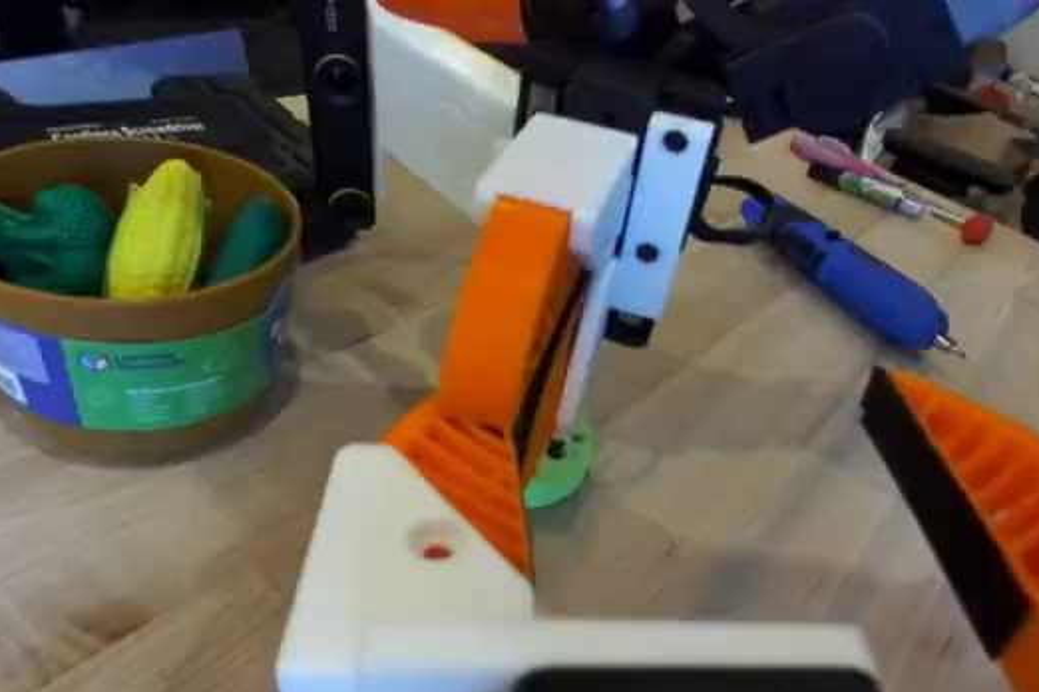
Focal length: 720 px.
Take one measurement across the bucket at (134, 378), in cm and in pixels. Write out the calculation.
Real span ~ 15.1 cm
Opposite edges: (112, 140), (112, 460)
Span in the image = 460 - 140 = 320 px
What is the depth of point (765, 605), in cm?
34.2
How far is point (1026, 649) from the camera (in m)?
0.11
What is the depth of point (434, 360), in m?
0.42
